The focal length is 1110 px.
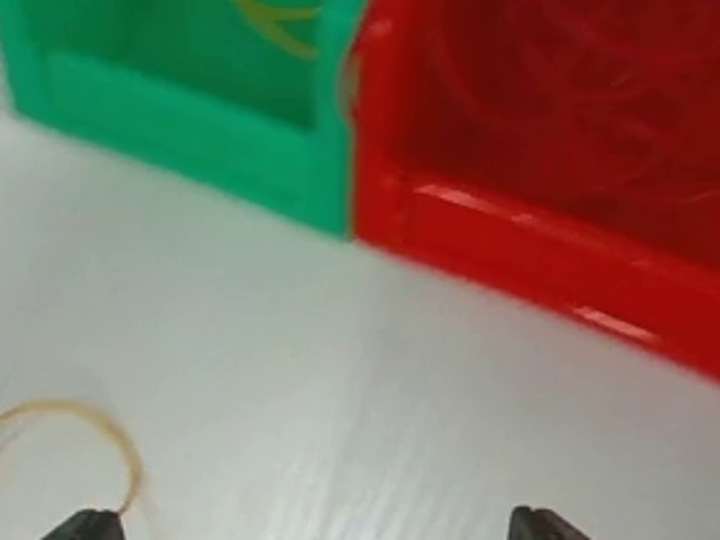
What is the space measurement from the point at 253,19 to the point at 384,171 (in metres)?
0.104

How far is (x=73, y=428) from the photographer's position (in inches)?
13.68

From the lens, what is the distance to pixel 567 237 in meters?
0.269

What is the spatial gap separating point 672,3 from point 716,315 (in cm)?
10.6

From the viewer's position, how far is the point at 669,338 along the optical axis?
10.59 inches

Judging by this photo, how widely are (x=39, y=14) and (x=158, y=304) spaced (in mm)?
92

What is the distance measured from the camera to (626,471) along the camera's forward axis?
0.295 meters

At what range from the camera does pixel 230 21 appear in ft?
1.201

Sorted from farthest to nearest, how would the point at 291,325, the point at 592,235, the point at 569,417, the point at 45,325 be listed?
the point at 45,325 > the point at 291,325 > the point at 569,417 > the point at 592,235

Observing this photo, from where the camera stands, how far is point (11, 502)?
347mm

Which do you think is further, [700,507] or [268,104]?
[268,104]

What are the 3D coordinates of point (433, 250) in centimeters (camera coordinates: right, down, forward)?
(1.9, -0.4, 29.1)

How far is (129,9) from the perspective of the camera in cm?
36.5

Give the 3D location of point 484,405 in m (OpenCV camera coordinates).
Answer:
(0.035, 0.038, 0.311)

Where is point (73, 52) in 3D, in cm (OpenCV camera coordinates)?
(-8.8, -6.5, 34.5)

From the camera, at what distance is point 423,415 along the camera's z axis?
316mm

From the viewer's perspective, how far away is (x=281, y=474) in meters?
0.323

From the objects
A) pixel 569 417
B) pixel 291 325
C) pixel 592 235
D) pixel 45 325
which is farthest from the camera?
pixel 45 325

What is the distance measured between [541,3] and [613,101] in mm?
33

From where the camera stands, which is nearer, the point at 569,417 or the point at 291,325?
the point at 569,417

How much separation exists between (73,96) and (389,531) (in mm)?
158

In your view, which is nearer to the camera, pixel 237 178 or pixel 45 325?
pixel 237 178

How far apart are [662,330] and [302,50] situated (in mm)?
148
